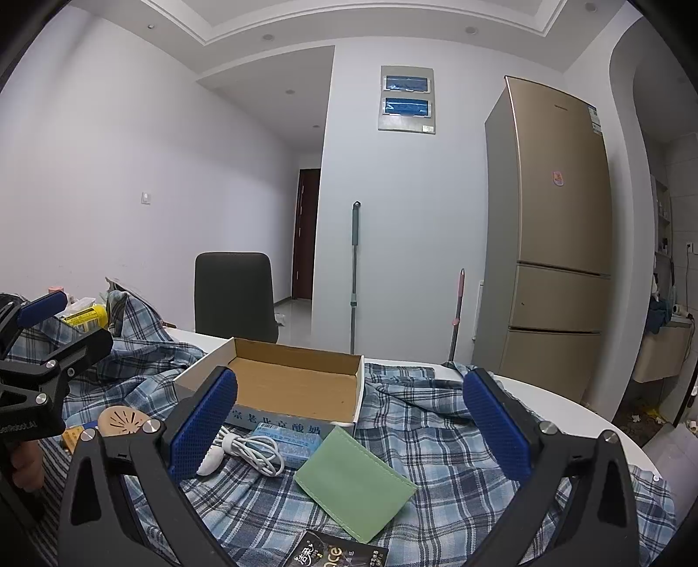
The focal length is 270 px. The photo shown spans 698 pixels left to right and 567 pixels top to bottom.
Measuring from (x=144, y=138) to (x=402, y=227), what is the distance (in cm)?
191.1

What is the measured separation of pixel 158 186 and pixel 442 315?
218.2cm

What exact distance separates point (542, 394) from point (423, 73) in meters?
1.765

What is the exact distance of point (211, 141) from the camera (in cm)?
200.3

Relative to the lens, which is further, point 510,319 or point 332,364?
point 510,319

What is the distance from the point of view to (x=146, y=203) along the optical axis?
58.33 inches

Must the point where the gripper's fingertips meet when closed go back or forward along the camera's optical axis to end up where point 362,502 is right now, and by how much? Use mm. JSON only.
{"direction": "forward", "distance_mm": 39}

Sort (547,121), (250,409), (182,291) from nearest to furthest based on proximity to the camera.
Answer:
1. (250,409)
2. (547,121)
3. (182,291)

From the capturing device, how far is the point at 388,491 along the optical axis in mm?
168

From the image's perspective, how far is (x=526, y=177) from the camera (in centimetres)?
78.7

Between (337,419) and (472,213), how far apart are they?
4.418 feet

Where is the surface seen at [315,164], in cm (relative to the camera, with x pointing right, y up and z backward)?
(-53.4, 209.6, -407.8)

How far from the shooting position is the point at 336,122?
1385 millimetres

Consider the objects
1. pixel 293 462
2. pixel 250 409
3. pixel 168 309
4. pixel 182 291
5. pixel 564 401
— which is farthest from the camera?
pixel 182 291

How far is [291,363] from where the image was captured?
17.98 inches

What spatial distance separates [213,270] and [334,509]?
43.13 inches

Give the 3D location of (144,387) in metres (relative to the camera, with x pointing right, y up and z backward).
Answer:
(-0.295, -0.140, -0.287)

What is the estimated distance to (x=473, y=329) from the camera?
4.591ft

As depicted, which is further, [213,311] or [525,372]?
[213,311]

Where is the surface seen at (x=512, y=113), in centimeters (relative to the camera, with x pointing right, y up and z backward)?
(67.2, 72.3, -75.6)

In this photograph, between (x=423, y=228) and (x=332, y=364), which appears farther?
(x=423, y=228)

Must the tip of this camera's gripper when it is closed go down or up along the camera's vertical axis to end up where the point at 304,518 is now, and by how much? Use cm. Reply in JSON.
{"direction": "down", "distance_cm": 16.0}

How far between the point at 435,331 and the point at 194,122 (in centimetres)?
251.2

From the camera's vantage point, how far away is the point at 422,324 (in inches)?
57.33

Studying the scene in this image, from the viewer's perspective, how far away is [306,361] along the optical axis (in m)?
0.454

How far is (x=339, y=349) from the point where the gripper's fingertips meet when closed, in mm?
1478

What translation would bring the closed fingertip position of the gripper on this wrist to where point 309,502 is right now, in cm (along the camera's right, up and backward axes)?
(-3.7, -15.7, -5.8)
